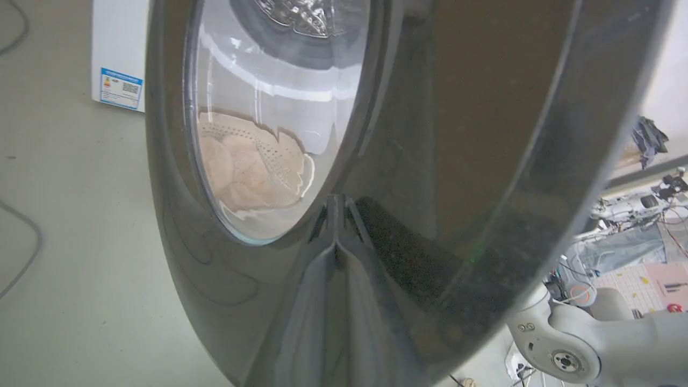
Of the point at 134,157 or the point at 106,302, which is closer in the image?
the point at 106,302

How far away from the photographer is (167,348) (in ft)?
1.59

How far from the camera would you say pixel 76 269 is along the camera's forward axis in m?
0.44

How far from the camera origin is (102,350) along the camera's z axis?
42.4 cm

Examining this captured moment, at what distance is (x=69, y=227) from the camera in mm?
448

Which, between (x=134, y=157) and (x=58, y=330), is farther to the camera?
(x=134, y=157)

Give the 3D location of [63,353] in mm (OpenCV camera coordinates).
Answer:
(-443, 265, 388)

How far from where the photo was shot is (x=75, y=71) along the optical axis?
0.52 meters

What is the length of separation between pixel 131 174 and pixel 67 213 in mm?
126

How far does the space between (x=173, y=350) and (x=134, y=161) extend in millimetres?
390

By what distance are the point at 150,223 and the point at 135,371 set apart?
26.7 centimetres

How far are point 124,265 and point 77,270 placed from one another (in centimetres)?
6.9

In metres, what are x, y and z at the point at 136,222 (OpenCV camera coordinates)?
(-0.412, 0.070, 0.518)

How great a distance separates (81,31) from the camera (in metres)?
0.55

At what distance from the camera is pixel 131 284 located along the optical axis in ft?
1.58

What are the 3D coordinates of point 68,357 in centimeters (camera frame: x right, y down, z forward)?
(-43.7, 27.3, 39.1)

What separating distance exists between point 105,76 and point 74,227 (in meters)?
0.29

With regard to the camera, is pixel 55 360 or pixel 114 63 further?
pixel 114 63

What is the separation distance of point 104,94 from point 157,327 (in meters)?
0.49

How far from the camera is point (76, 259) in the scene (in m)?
0.44

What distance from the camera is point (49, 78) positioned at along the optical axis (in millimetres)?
489
